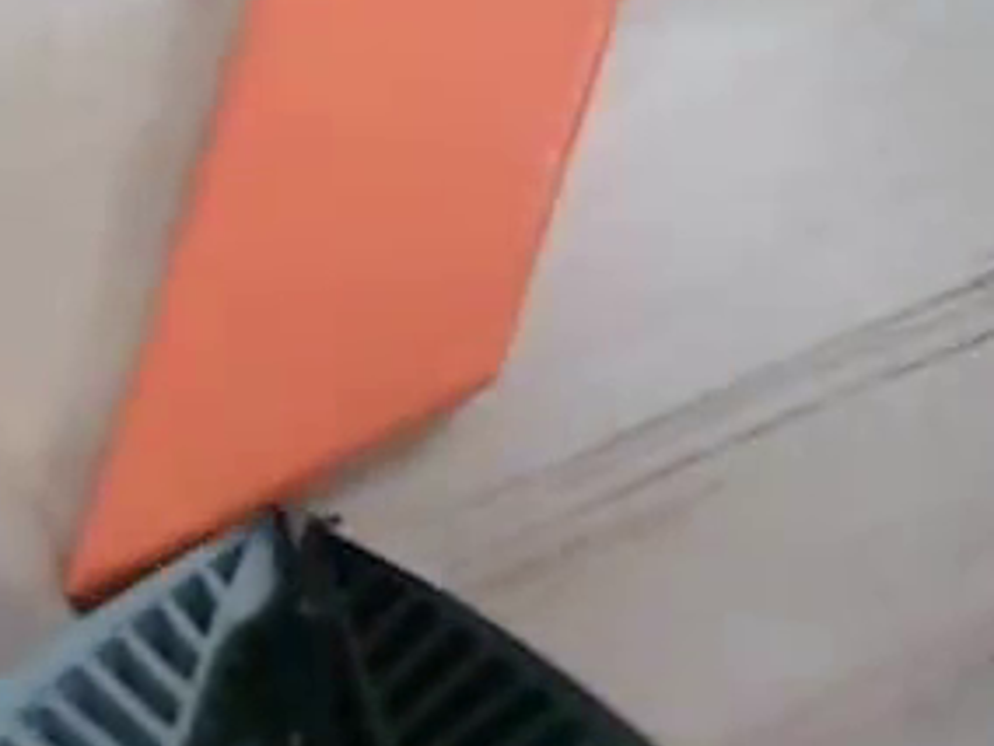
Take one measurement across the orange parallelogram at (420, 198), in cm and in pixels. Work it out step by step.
Physical size ≈ 2.9 cm
Endpoints: (210, 129), (542, 239)
Size in pixels = √((542 - 210)² + (239 - 129)²) = 350 px
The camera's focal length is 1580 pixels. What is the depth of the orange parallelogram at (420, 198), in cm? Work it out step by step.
Depth = focal length · physical size / size in pixels = 1580 · 2.9 / 350 = 13.1 cm
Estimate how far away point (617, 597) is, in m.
0.136
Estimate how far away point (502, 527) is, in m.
0.135
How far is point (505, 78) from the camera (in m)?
0.131
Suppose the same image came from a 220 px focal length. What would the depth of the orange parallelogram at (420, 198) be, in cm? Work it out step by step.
Depth = focal length · physical size / size in pixels = 220 · 2.9 / 350 = 1.8 cm
